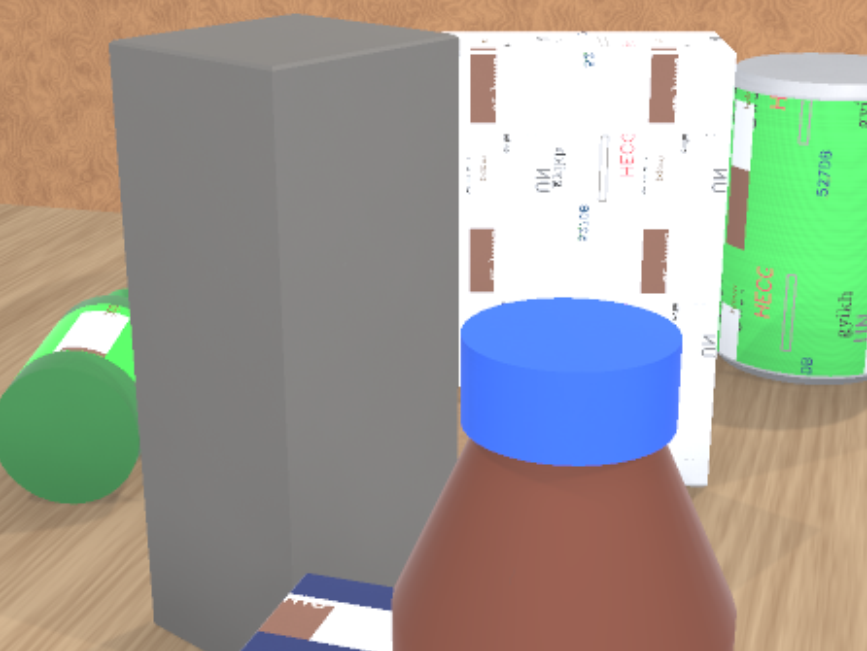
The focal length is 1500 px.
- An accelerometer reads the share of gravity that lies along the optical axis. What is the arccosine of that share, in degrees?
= 70
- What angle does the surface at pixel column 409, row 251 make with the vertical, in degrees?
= 0
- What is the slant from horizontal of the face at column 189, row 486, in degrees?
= 90
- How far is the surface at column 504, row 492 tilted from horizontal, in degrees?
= 66
